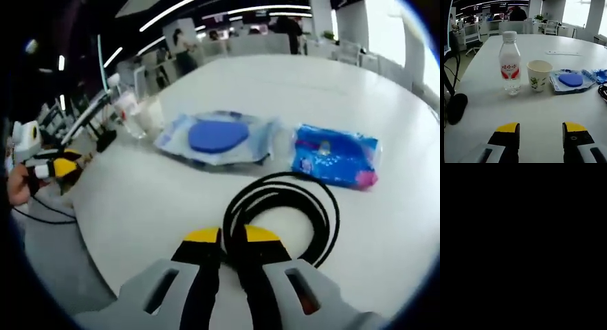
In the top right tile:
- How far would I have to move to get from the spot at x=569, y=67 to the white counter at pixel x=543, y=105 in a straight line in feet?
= 0.9
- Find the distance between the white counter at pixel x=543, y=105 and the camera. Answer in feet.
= 0.8
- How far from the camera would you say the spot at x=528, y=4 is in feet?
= 14.1
